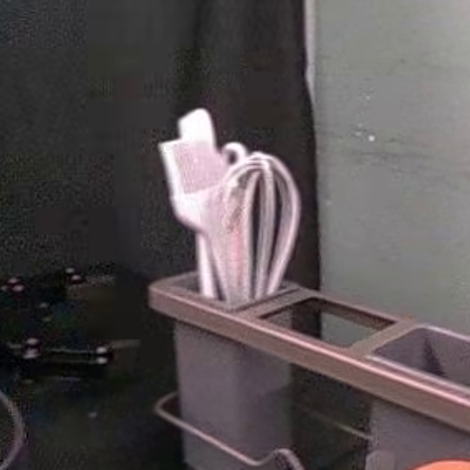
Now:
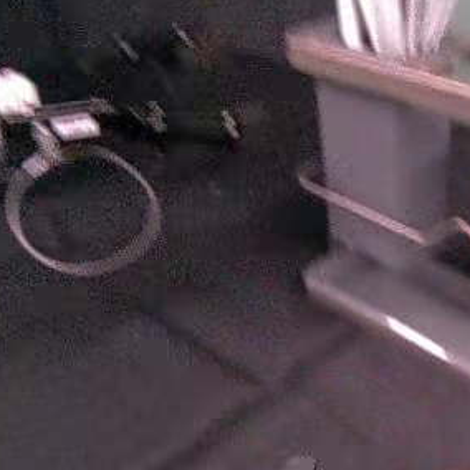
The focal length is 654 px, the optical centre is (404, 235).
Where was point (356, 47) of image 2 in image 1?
[209, 294]
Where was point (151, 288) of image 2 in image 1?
out of view
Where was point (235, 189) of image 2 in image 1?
[111, 415]
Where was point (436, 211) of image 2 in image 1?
[279, 437]
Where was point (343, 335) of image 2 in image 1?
out of view
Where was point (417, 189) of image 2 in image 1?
[259, 417]
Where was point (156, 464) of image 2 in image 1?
out of view
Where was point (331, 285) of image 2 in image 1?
out of view
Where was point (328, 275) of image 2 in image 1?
out of view
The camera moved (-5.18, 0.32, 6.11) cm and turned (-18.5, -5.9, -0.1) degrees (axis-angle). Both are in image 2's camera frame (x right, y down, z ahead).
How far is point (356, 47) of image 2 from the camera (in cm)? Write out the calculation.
Same point in image 1: (209, 294)
Lens distortion: small
Without the rotation = (209, 294) rotated by (18.5, 5.9, 0.1) degrees = (277, 81)
Parallax in x = 277 − 356 = -79 px
Pixels from centre = 277 − 404 = -127 px
Depth = (focal length × move right − pixels from centre × move ahead) ÷ parallax = (654 × (-5.18) − (-127) × 6.11) ÷ (-79) = (-3387.72 − (-775.97)) ÷ (-79) = -2611.75 ÷ (-79) = 33.1 cm
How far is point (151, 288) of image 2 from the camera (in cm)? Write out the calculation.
Same point in image 1: out of view, so can't triangulate
Estimated depth ≈ 41.9 cm
